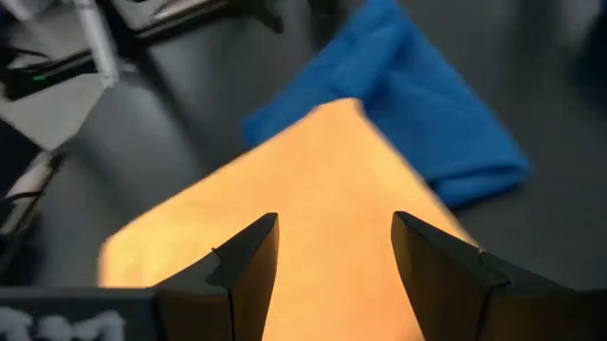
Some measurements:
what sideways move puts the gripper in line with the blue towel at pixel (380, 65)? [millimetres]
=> 53 mm right
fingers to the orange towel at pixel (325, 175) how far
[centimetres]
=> about 8.9 cm
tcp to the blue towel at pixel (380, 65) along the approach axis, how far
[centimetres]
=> about 17.6 cm
